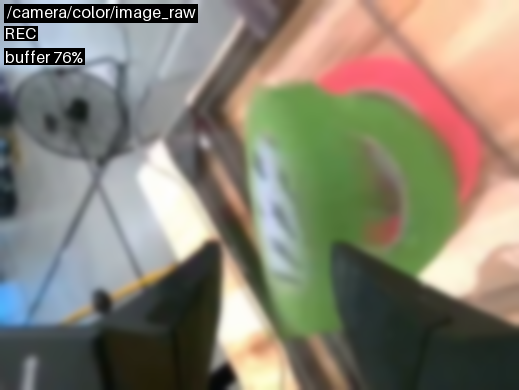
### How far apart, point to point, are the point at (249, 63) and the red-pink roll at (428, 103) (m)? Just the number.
0.16

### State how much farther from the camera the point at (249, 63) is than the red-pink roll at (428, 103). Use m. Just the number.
0.10

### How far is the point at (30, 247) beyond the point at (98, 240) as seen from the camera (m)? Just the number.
1.34

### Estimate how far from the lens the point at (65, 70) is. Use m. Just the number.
1.84

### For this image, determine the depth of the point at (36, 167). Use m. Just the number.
3.35

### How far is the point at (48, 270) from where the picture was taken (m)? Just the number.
3.68

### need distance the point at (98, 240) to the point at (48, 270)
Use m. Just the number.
1.53

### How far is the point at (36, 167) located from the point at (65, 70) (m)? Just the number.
1.94

